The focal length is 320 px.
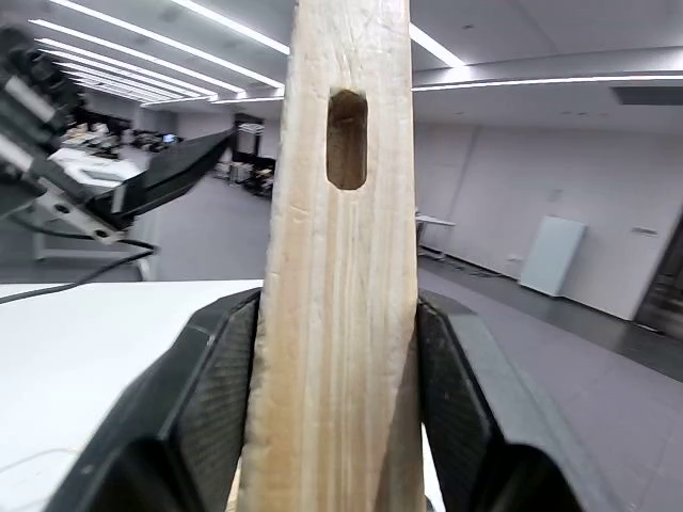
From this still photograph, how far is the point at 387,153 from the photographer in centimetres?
9.0

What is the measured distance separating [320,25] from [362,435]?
11.0cm

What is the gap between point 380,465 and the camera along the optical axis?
0.239 ft

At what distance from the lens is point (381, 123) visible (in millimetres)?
91

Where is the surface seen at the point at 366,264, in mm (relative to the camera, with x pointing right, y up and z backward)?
(7, 3, -83)

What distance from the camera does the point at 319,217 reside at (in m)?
0.083

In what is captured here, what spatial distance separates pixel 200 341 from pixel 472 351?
5.2cm

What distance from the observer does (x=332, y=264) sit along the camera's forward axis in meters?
0.081

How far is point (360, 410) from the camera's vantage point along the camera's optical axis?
0.250 ft

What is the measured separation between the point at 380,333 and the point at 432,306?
0.047ft

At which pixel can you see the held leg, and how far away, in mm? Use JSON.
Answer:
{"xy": [336, 213], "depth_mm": 84}

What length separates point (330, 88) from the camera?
0.092 m

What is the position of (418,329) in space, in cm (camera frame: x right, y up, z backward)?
(2.0, -1.4, -8.1)

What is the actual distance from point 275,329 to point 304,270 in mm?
16

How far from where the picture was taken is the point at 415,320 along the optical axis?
0.269ft
